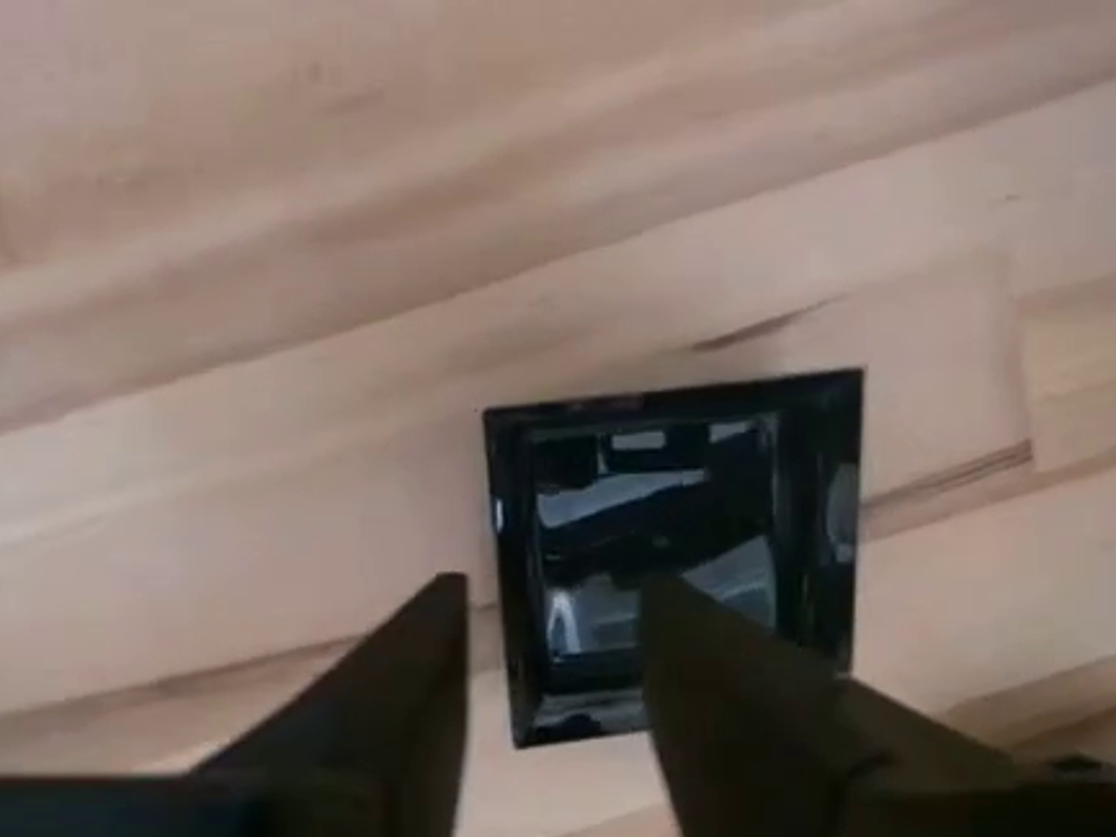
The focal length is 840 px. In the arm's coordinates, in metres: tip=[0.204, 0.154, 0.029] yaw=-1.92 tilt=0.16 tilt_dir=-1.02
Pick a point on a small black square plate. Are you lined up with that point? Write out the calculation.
Small black square plate: pixel (692, 485)
Where the gripper would land: (528, 549)
Offset right in the image ≈ 0.027 m
Offset up in the image ≈ 0.010 m
Image right, in the arm's axes = (cos(yaw), sin(yaw)) = (cos(-1.92), sin(-1.92)) = (-0.342, -0.940)
Image up, in the arm's axes = (-sin(yaw), cos(yaw)) = (0.940, -0.342)
Move = offset right × image right + offset up × image up = 0.027 × (-0.342, -0.940) + 0.010 × (0.940, -0.342) = (0.000, -0.029) m
Goal = tip + move = (0.204, 0.154) + (0.000, -0.029) = (0.204, 0.125) m
Length of the move = √(0.000² + (-0.029)²) = 0.029 m
Lined up (within 0.02 m)? 0.029 ≥ 0.02, so no
